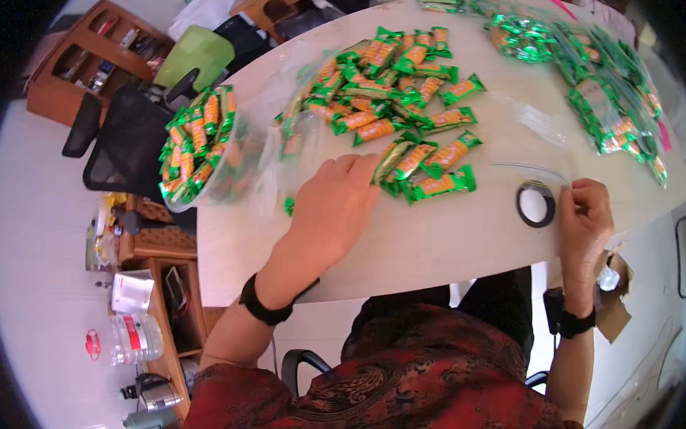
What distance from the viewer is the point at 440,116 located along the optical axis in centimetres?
27.6

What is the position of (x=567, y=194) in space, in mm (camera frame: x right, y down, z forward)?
(260, -30, 184)

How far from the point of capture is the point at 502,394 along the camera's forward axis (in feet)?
0.554

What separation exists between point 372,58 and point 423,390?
472 mm

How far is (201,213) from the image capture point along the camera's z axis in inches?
17.82

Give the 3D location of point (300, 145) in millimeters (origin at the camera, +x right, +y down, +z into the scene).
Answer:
(-67, -109, 361)

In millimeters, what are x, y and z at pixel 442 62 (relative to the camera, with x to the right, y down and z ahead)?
(156, -248, 302)

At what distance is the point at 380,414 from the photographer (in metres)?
0.173

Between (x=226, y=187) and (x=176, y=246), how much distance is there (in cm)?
88.6

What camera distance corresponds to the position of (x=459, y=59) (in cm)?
29.4

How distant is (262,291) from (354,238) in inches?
4.24

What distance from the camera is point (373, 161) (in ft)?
0.822

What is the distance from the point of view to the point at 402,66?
0.971 feet

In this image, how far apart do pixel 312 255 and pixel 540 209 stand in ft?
0.935

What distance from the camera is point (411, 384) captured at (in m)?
0.206

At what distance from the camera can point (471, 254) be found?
25.8cm
